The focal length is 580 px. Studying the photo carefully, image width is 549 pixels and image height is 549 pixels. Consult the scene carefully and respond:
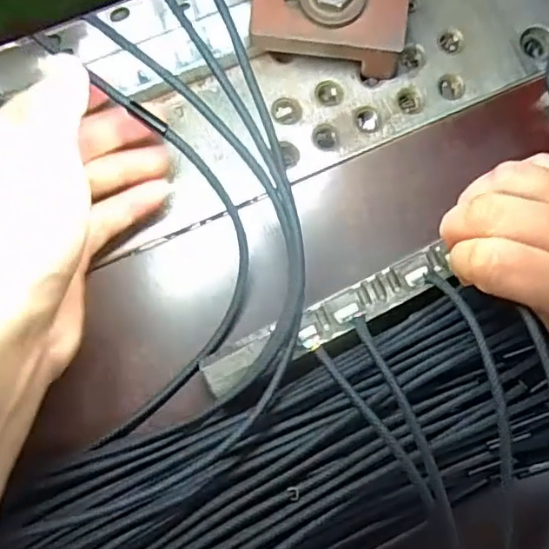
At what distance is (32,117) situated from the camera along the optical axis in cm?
20.3

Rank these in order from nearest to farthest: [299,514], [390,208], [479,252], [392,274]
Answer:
1. [479,252]
2. [299,514]
3. [392,274]
4. [390,208]

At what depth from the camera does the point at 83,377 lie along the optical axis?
269mm

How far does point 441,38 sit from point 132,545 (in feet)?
0.960

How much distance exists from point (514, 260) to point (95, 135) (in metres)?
0.181

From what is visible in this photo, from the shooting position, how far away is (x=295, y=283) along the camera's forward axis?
0.258 meters

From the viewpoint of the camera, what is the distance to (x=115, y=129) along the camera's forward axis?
0.260 meters

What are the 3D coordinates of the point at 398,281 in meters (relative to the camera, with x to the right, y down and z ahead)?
(0.058, 0.003, 0.269)

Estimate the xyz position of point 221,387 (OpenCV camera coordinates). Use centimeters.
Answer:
(-2.3, 5.1, 25.7)

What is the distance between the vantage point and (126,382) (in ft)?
0.902

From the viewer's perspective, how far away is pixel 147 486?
10.05 inches

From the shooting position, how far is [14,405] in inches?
7.41

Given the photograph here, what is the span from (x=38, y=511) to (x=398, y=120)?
9.94 inches

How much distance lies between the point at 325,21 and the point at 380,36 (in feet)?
0.090

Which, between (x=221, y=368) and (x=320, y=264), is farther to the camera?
(x=320, y=264)

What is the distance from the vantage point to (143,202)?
26.5 cm

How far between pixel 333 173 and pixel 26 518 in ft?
0.783

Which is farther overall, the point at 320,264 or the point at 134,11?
the point at 320,264

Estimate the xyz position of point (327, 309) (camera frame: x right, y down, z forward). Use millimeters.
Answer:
(25, 16, 265)

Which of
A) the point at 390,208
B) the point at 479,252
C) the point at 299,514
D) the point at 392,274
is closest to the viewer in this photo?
the point at 479,252

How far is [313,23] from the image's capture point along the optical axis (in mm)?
274

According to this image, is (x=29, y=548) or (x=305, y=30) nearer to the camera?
(x=29, y=548)
